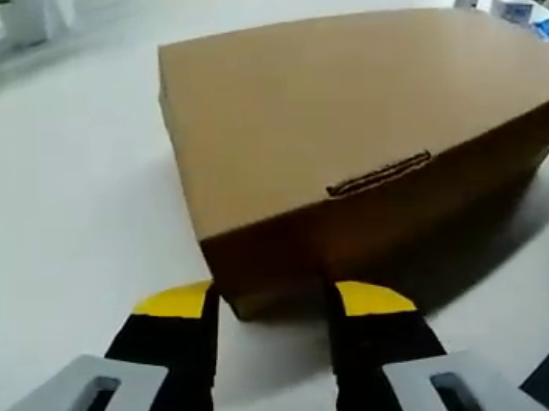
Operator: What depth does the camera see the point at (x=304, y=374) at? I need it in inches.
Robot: It's 6.6 in away.
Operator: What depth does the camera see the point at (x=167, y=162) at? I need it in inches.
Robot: It's 9.8 in away.
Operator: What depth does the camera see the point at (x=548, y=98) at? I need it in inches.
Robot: It's 5.2 in away.
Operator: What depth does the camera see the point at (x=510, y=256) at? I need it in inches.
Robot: It's 7.8 in away.
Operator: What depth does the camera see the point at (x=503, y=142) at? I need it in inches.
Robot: It's 5.1 in away.
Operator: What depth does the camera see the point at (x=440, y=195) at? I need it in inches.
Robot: It's 5.2 in away.
